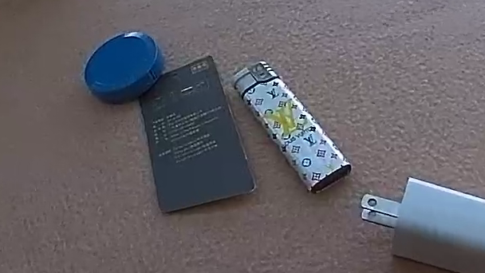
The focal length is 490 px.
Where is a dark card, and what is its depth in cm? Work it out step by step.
Location: (193, 140)
Edges: (149, 150), (234, 122)
Apparent size = sqrt((234 - 149)^2 + (150 - 122)^2) = 89 px
Actual size: about 4.9 cm
Distance = focal length * actual size / apparent size = 490 * 4.9 / 89 = 27.0 cm
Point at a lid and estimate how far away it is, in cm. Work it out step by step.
Location: (127, 64)
Edges: (91, 92), (156, 43)
Apparent size = sqrt((156 - 91)^2 + (92 - 43)^2) = 81 px
Actual size: about 5.0 cm
Distance = focal length * actual size / apparent size = 490 * 5.0 / 81 = 30.2 cm
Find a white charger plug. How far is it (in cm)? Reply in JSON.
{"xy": [441, 227], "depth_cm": 16.3}
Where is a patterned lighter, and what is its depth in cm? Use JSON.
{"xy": [304, 144], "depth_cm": 22.8}
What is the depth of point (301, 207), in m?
0.224
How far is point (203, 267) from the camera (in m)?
0.227
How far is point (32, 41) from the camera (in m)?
0.366
